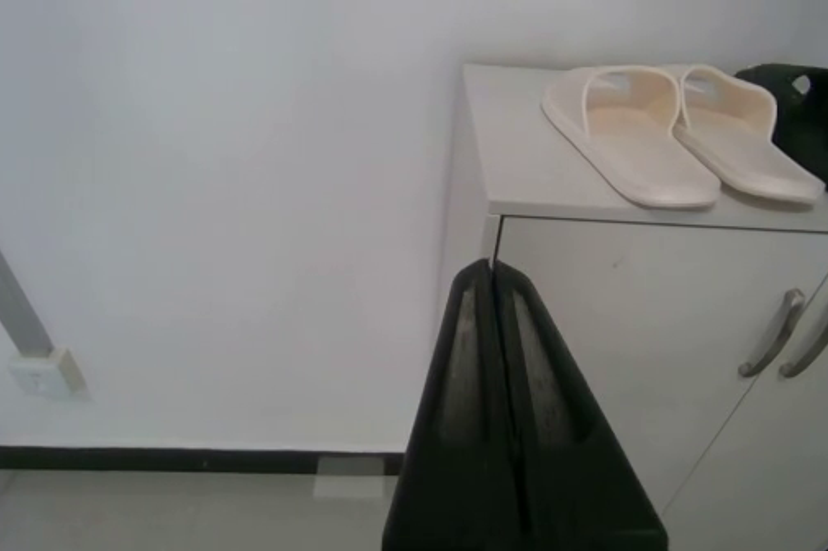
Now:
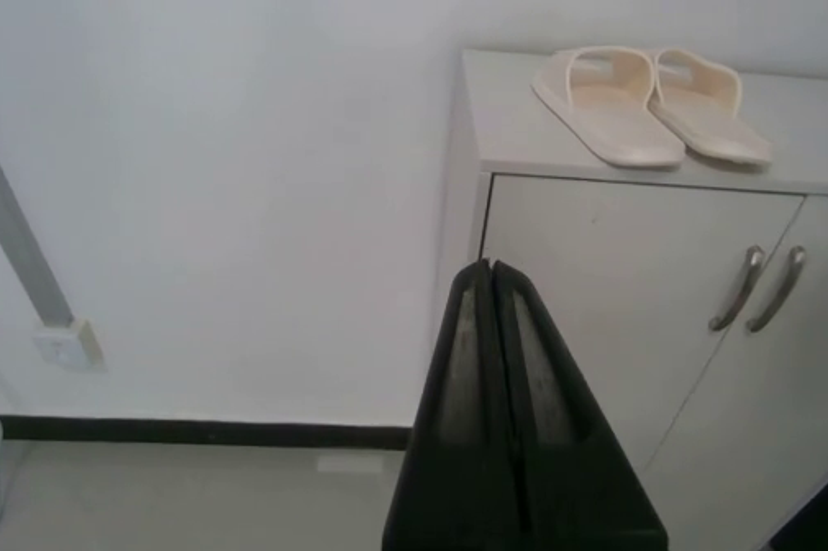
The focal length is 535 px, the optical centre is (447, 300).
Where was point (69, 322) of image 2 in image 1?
[48, 352]
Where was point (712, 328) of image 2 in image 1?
[742, 374]
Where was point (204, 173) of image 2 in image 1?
[186, 196]
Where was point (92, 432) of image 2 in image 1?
[77, 461]
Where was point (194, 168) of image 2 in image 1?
[175, 191]
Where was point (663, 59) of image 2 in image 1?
[688, 78]
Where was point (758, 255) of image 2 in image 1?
[798, 298]
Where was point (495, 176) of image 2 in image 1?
[505, 218]
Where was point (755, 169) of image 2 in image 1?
[799, 208]
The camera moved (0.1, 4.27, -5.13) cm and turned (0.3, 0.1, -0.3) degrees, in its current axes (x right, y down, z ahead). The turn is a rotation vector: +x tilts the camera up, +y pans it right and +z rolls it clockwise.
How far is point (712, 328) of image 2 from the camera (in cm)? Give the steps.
Match in image 1: (742, 374)
Lens distortion: small
With the camera's turn undone = (742, 374) rotated by (-0.3, -0.1, 0.3) degrees = (741, 378)
Parallax in y = 378 − 328 = 50 px
Pixels from centre = 378 − 300 = 78 px
Depth = (focal length × move down − pixels from centre × move ahead) ÷ parallax = (535 × 4.27 − 78 × (-5.13)) ÷ 50 = (2284.45 − (-400.14)) ÷ 50 = 2684.59 ÷ 50 = 53.7 cm
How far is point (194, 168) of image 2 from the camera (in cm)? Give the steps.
Match in image 1: (175, 191)
Lens distortion: small
With the camera's turn undone = (175, 191) rotated by (-0.3, -0.1, 0.3) degrees = (175, 192)
Parallax in y = 192 − 168 = 24 px
Pixels from centre = 192 − 300 = -108 px
Depth = (focal length × move down − pixels from centre × move ahead) ÷ parallax = (535 × 4.27 − (-108) × (-5.13)) ÷ 24 = (2284.45 − 554.04) ÷ 24 = 1730.41 ÷ 24 = 72.1 cm
